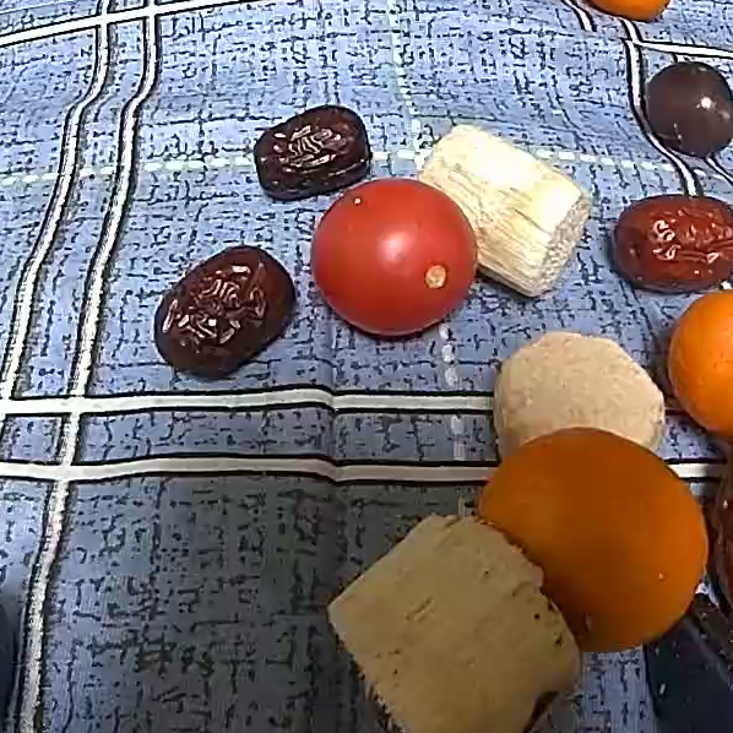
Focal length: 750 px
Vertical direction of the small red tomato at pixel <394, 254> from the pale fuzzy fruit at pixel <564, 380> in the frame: up
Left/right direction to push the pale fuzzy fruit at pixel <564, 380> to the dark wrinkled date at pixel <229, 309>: left.
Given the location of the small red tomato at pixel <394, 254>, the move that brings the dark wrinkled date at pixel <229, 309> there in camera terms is 0.029m to the right, 0.009m up and 0.004m back.
